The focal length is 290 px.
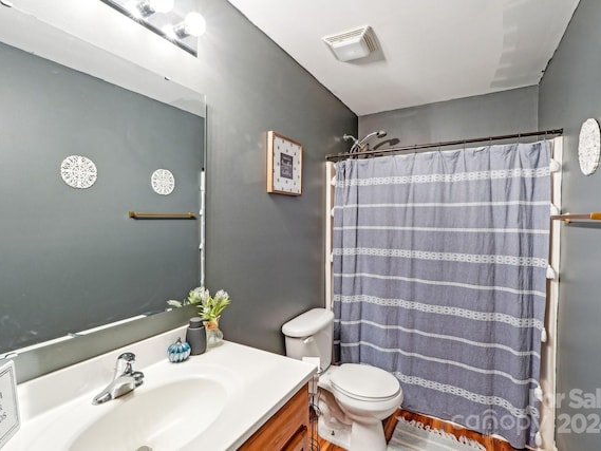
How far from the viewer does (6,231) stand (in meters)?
0.74

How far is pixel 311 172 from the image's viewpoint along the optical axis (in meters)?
2.16

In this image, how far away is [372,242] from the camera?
2.20 m

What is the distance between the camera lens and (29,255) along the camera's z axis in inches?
30.7

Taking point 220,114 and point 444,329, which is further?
point 444,329

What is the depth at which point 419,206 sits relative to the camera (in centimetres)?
205

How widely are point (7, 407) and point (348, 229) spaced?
77.3 inches

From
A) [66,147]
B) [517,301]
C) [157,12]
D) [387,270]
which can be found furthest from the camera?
[387,270]

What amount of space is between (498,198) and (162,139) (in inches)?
76.2

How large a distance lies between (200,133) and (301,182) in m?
0.88

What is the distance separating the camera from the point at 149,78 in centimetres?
109

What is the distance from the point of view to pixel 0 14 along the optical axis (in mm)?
750

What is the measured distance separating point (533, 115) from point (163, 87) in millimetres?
2662

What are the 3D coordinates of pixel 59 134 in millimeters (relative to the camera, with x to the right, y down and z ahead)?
(-699, -264, 831)

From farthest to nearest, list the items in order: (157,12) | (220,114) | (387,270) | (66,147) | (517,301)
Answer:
(387,270) > (517,301) > (220,114) > (157,12) > (66,147)

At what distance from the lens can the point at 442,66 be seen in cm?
201

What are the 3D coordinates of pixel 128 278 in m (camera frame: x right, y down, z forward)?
(-0.61, 0.19, 1.02)

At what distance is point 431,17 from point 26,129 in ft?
6.02

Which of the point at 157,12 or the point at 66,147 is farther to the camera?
the point at 157,12

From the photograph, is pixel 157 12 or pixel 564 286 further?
pixel 564 286

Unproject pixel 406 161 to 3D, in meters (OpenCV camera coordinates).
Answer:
(0.77, -0.47, 2.10)

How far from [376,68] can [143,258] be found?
192cm

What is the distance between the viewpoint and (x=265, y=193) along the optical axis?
5.49 feet
